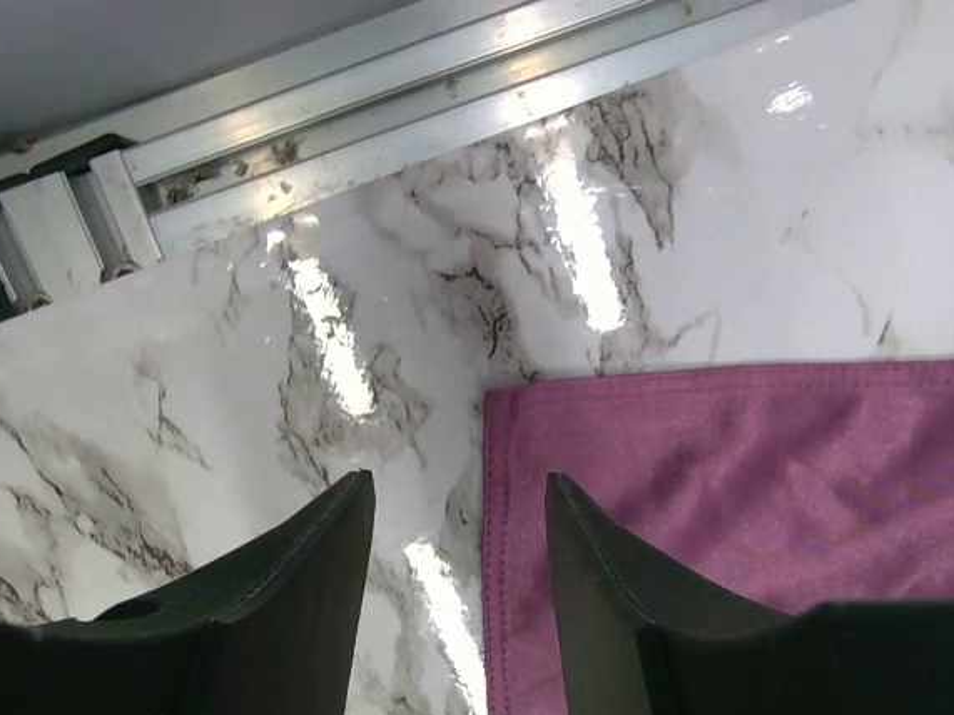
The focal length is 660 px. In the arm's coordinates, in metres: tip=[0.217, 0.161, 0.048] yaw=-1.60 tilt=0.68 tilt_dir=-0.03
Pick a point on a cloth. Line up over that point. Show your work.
Cloth: pixel (809, 485)
Spot straight below the gripper: (462, 450)
Offset right in the picture ≈ 0.099 m
Offset up in the picture ≈ -0.009 m
Picture right, in the arm's axes = (cos(yaw), sin(yaw)) = (cos(-1.60), sin(-1.60)) = (-0.029, -1.000)
Picture up, in the arm's axes = (-sin(yaw), cos(yaw)) = (1.000, -0.029)
Move = offset right * picture right + offset up * picture up = 0.099 * (-0.029, -1.000) + (-0.009) * (1.000, -0.029) = (-0.012, -0.099) m
New position = tip + move = (0.217, 0.161) + (-0.012, -0.099) = (0.205, 0.062) m
Length of the move = sqrt((-0.012)^2 + (-0.099)^2) = 0.100 m
Already lined up (within 0.02 m)? 0.100 >= 0.02, so no
